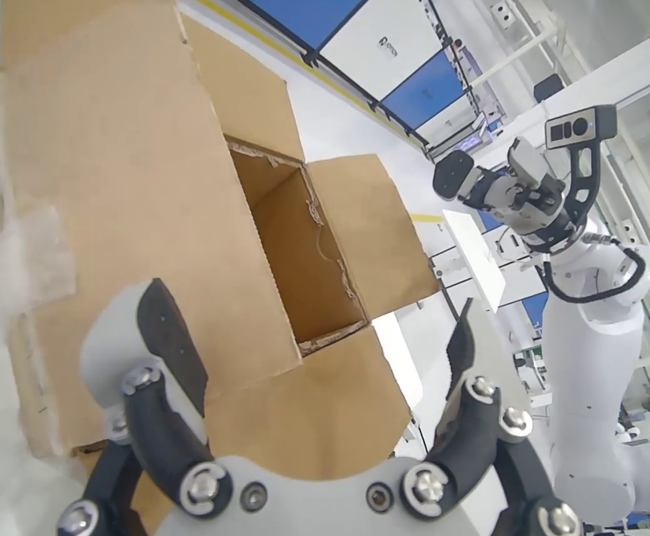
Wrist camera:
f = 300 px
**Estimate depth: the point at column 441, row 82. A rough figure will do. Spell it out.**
Three hundred sixty-eight centimetres.

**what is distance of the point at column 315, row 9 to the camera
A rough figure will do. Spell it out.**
Two hundred thirty-six centimetres.

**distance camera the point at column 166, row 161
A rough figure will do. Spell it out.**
Seventeen centimetres.

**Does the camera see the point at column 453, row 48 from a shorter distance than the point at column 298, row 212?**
Nope.

